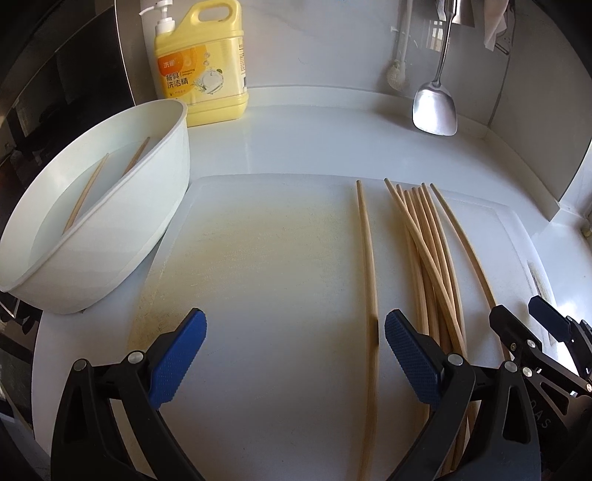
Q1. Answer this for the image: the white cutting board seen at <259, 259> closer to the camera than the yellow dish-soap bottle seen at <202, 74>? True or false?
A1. true

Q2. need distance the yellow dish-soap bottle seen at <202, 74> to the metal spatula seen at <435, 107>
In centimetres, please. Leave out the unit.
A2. 36.9

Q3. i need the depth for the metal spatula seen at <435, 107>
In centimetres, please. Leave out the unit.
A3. 27.1

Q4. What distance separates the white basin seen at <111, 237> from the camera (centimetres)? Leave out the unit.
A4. 10.7

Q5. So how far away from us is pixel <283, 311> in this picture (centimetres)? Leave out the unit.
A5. 12.6

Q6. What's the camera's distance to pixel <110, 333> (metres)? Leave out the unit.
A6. 0.117

